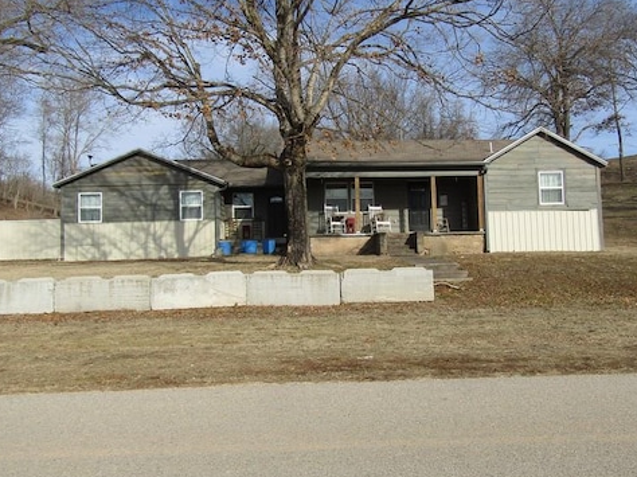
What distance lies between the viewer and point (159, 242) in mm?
25944

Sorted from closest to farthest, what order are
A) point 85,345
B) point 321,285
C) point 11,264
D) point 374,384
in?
point 374,384 < point 85,345 < point 321,285 < point 11,264

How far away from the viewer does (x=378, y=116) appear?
17413 mm

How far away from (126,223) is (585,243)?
1804 cm

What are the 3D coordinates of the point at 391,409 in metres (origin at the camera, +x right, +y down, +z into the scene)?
(0.64, 1.49, 5.57)

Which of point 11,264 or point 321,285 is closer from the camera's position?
point 321,285

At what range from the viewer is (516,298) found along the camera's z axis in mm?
13884

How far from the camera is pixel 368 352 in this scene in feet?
26.7

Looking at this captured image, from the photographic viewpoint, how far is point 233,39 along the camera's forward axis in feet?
50.0

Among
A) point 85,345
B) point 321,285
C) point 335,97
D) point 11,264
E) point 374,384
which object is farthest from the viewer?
point 11,264

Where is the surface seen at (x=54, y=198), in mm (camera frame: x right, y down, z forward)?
(-29487, -4555, 72435)

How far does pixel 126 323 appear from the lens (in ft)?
37.0

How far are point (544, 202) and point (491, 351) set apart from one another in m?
17.8

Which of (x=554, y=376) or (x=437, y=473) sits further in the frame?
(x=554, y=376)

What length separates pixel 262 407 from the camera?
575 cm

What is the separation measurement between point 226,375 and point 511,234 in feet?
62.3

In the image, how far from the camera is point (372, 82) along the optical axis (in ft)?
57.8

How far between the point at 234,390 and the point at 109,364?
85.8 inches

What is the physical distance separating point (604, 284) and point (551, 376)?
9818 millimetres

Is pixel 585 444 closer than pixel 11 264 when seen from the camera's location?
Yes

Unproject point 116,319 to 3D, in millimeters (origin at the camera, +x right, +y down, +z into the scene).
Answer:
(-3656, 1455, 11750)

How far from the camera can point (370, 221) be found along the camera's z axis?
25.1 m

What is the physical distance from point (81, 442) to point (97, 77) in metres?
12.7
